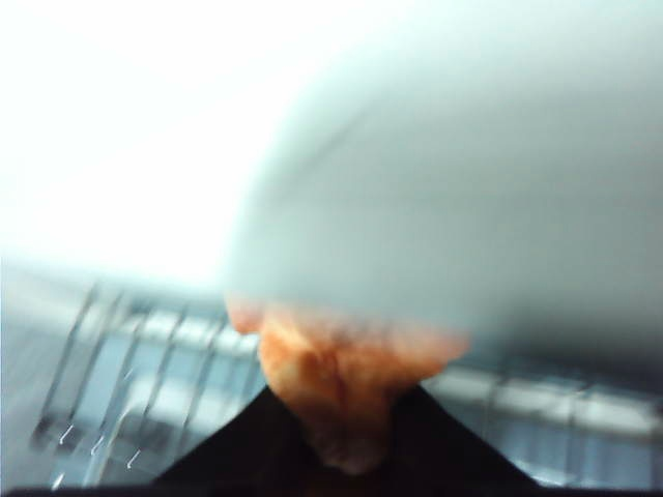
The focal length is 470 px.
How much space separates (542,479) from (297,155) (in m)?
0.180

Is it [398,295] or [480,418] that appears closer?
[398,295]

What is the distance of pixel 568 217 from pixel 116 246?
6.48 inches

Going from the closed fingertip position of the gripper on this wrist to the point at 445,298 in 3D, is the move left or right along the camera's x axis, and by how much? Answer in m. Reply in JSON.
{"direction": "right", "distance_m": 0.021}

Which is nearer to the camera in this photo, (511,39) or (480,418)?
(511,39)

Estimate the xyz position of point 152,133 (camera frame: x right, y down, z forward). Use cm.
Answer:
(-5.5, -3.4, 13.8)

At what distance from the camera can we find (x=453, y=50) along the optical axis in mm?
89

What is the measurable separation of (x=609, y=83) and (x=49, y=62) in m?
0.163

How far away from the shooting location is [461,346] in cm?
9.7

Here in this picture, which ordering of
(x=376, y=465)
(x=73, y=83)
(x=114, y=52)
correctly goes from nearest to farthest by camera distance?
(x=376, y=465) → (x=114, y=52) → (x=73, y=83)

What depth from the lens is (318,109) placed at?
99mm

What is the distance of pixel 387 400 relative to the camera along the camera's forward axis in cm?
8.8

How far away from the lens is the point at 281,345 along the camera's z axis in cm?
8.4

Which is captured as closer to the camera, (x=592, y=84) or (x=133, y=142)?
(x=592, y=84)

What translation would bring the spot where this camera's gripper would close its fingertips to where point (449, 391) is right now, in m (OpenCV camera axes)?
(0.052, 0.040, 0.103)

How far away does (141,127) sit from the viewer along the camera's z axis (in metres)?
0.141

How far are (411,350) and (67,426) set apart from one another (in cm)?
32.8

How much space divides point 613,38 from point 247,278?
90 millimetres

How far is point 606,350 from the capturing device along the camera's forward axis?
0.405ft

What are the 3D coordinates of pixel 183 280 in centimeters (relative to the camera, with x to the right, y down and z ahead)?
(-6.0, 1.3, 18.0)

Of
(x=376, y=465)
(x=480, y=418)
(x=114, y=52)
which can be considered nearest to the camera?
(x=376, y=465)

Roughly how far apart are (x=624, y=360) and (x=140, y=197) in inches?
6.51

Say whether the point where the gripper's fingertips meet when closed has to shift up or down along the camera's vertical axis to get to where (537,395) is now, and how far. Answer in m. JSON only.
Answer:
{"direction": "down", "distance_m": 0.037}

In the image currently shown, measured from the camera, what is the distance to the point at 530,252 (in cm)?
9.5

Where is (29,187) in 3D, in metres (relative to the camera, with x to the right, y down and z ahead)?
(-0.121, -0.023, 0.184)

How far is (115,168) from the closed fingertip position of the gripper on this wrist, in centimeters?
10.6

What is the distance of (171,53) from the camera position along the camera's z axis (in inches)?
4.18
